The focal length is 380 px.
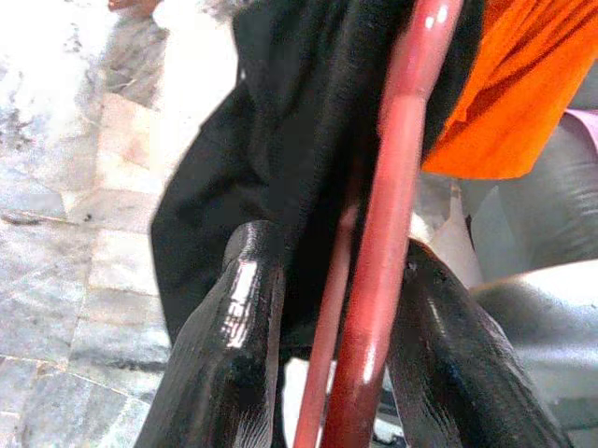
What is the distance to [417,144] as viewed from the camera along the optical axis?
75mm

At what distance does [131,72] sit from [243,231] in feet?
4.57

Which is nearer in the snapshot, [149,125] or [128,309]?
[128,309]

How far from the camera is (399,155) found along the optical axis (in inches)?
2.88

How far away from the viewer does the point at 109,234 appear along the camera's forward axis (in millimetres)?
884

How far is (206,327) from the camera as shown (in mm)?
61

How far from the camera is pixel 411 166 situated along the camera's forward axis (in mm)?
73

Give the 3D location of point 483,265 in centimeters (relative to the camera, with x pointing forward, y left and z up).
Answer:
(101.7, -47.8, -11.3)

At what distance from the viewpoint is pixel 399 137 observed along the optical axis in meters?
0.07

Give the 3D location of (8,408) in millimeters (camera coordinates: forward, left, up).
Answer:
(664, 517, -324)

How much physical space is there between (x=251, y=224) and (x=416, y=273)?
1.49 inches

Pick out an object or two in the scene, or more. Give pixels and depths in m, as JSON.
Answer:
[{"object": "red-pink bar", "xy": [388, 225], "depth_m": 0.072}]

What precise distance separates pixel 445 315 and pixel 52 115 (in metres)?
1.28

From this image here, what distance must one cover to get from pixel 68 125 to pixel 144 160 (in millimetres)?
245

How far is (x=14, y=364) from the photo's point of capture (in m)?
0.70

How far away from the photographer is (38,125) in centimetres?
103.6

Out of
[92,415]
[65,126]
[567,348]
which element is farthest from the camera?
[65,126]

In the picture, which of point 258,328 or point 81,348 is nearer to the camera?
point 258,328
